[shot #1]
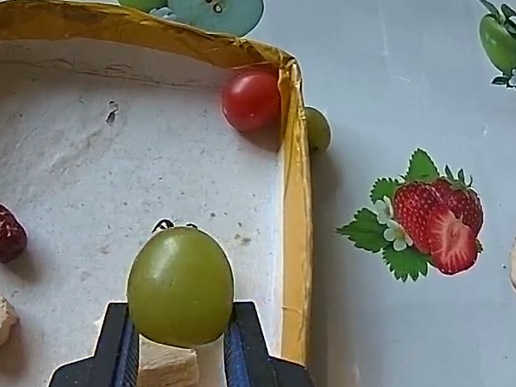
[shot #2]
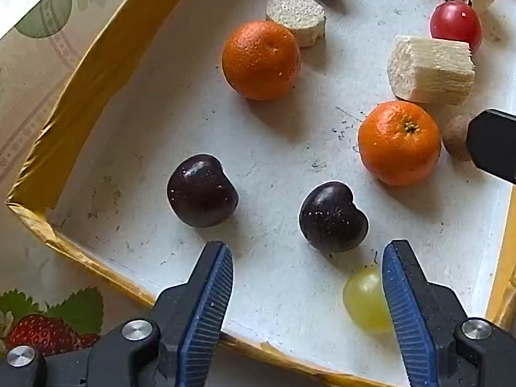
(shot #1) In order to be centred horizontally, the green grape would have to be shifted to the right.
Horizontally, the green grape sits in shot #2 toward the right.
